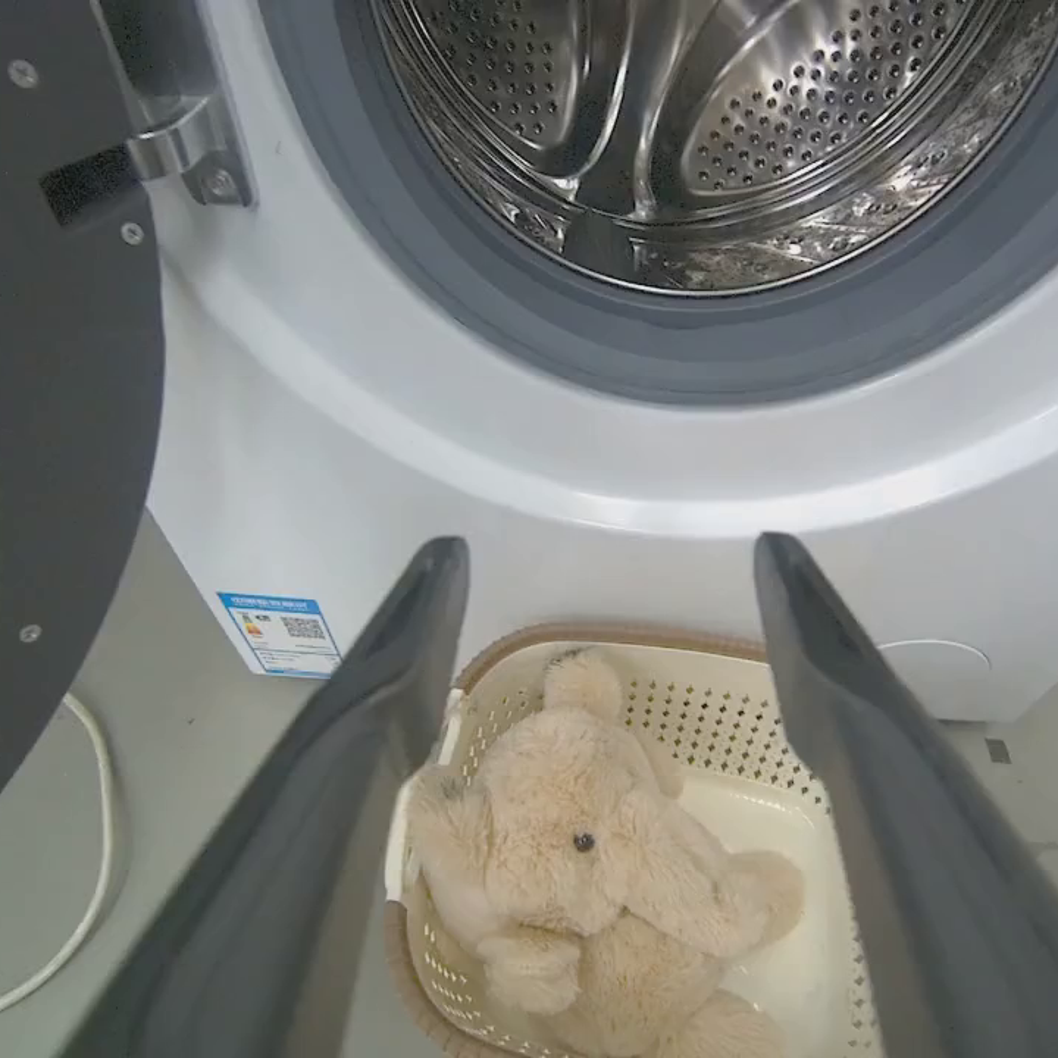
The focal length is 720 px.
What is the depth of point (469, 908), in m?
0.359
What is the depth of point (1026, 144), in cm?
29.8
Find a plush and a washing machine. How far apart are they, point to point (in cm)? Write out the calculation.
Plush: at (595, 894), depth ≈ 35.0 cm
Washing machine: at (797, 321), depth ≈ 36.0 cm
Difference in the image plane ≈ 30.2 cm
Depth difference = 36.0 - 35.0 = 1.0 cm
Total distance = √(difference in the image plane² + depth difference²) = √(30.2² + 1.0²) = 30.2 cm
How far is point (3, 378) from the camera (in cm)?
22.3
